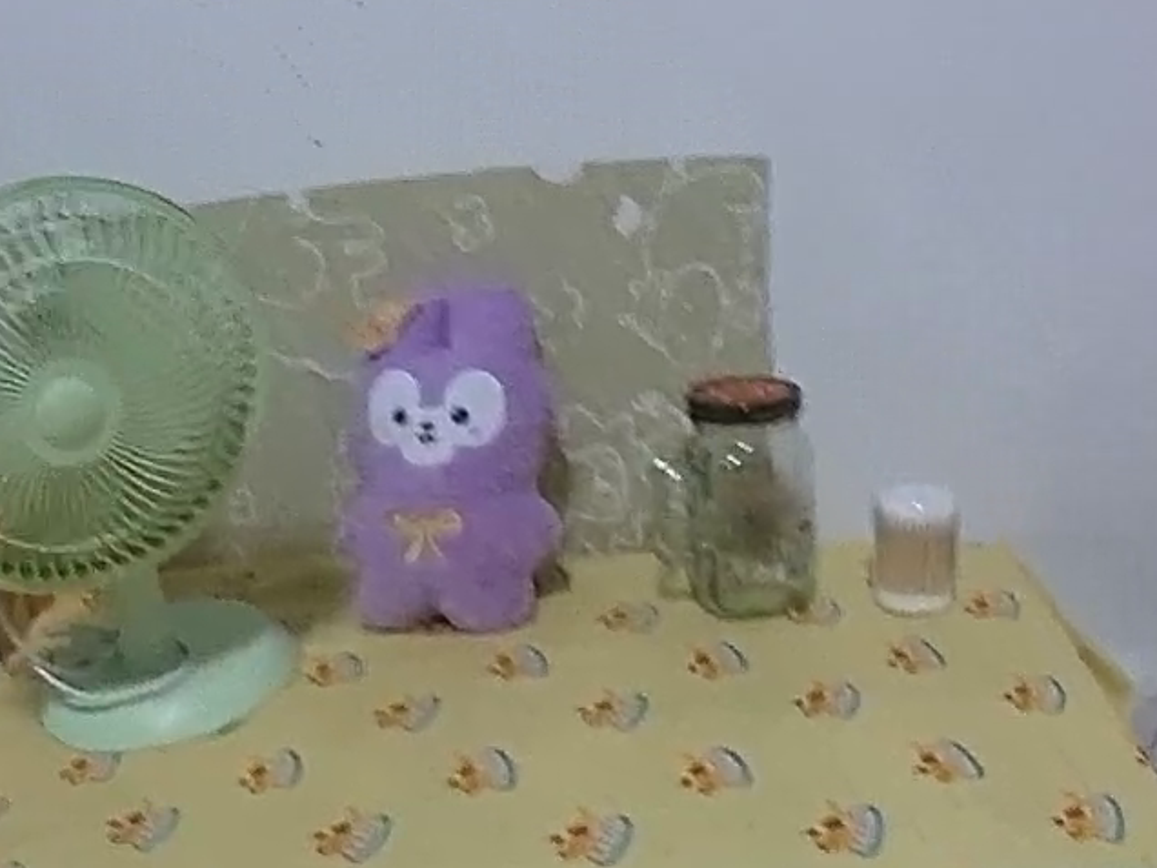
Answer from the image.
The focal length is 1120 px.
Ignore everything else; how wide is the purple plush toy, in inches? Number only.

4.8

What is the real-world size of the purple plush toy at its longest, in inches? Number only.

8.7

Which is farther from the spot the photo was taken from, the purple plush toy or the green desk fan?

purple plush toy

